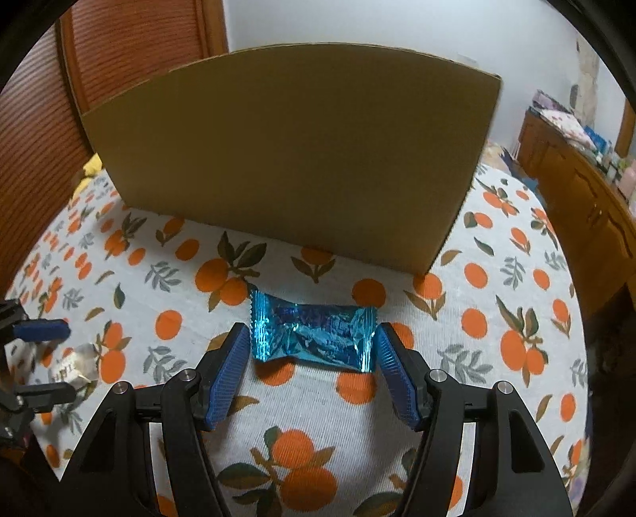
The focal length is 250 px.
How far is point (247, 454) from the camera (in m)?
0.088
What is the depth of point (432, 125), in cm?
7.4
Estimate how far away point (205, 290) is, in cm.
14.7
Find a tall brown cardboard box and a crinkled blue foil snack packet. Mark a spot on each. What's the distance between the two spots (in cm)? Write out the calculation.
Tall brown cardboard box: pixel (338, 148), depth ≈ 9.7 cm
Crinkled blue foil snack packet: pixel (325, 334), depth ≈ 11.6 cm
Offset across the image ≈ 8.5 cm
Depth offset = 11.6 - 9.7 = 1.9 cm
Total distance = √(offset across the image² + depth offset²) = √(8.5² + 1.9²) = 8.7 cm
